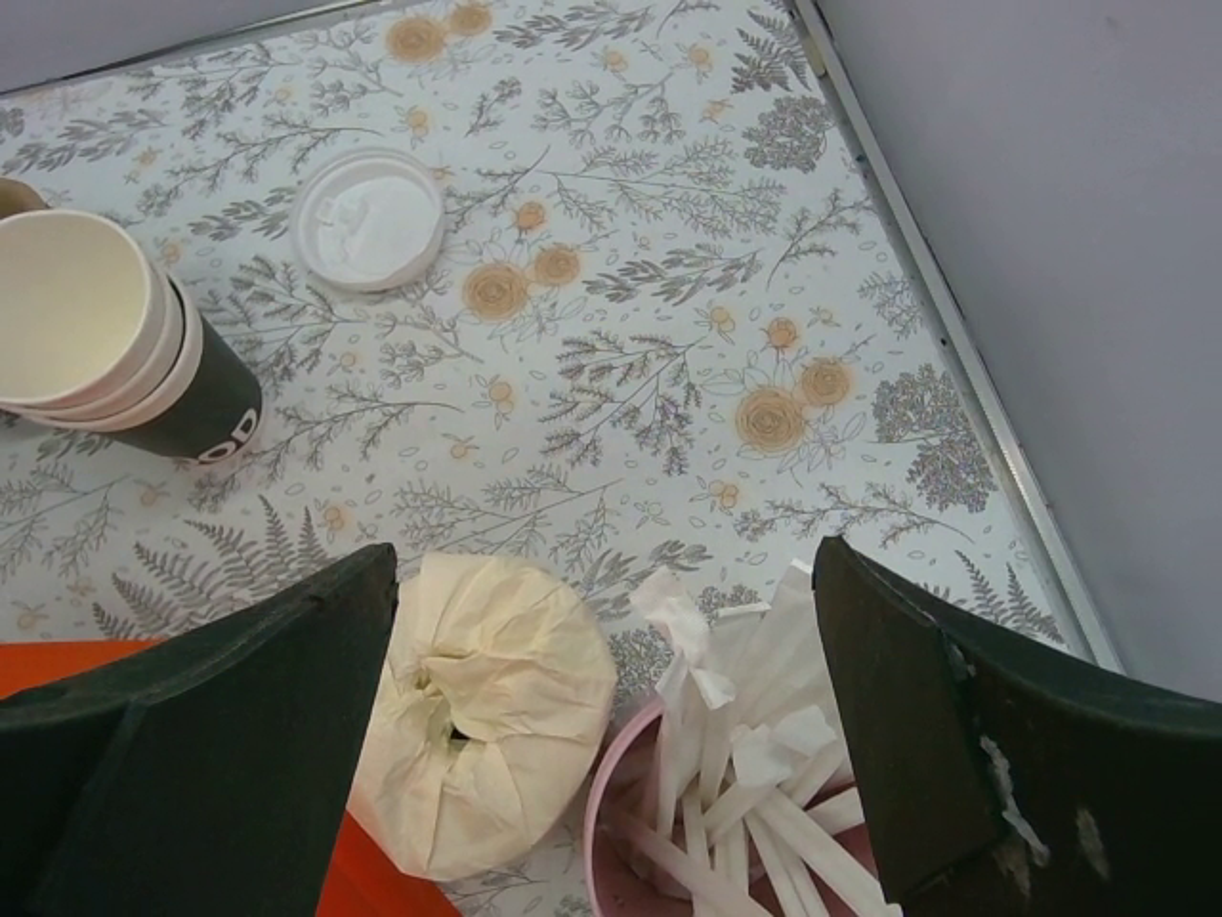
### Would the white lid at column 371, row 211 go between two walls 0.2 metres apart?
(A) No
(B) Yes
B

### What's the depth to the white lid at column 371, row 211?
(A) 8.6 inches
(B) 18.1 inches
B

